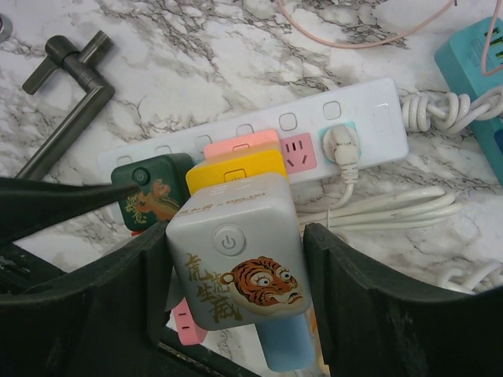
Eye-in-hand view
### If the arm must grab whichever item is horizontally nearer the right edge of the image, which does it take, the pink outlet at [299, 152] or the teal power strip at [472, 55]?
the teal power strip

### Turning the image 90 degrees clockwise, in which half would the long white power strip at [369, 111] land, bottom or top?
bottom

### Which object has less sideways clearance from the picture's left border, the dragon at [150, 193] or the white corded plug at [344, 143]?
the dragon

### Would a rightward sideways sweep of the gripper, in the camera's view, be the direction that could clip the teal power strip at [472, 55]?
yes

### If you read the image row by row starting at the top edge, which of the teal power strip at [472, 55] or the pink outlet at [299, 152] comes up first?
the teal power strip

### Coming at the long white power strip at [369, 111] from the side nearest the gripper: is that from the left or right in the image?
left

